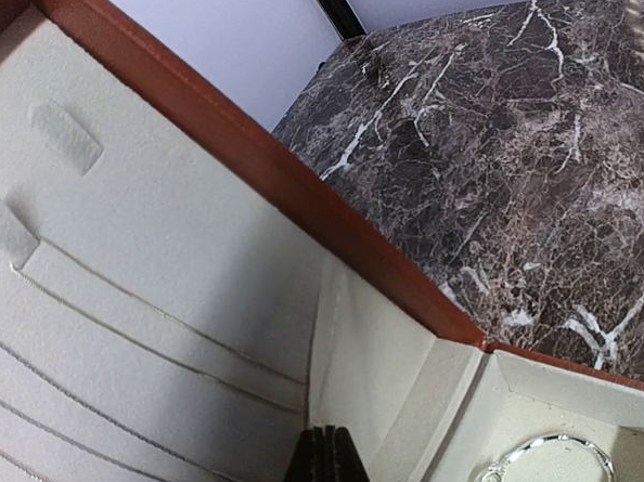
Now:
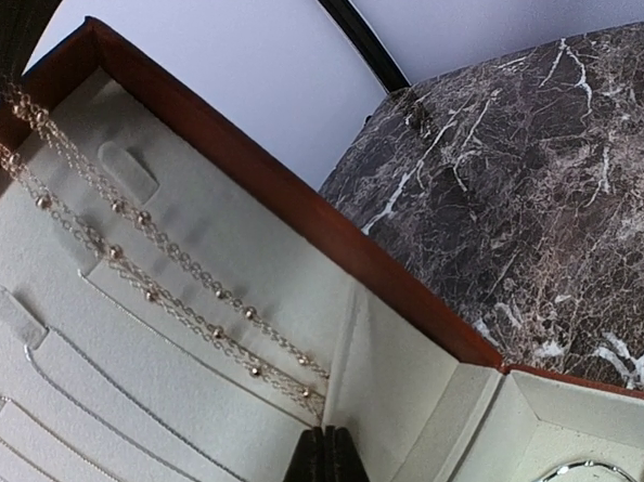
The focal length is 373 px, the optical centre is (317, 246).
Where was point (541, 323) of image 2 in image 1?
[510, 290]
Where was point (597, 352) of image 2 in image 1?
[567, 324]
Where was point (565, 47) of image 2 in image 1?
[536, 8]
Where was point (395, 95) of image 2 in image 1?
[350, 43]
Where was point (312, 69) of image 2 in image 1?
[265, 13]
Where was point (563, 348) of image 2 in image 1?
[532, 317]
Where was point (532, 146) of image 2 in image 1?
[499, 106]
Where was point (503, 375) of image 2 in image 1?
[485, 354]
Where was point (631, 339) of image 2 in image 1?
[601, 313]
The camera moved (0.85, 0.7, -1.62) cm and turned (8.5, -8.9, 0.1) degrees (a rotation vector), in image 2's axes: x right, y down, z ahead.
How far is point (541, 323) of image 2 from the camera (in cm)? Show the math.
In image 1: (510, 290)
Lens distortion: too large to triangulate
Depth by eye: about 17.0 cm
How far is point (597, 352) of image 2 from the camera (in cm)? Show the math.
In image 1: (567, 324)
Lens distortion: too large to triangulate
Depth by eye: about 13.7 cm
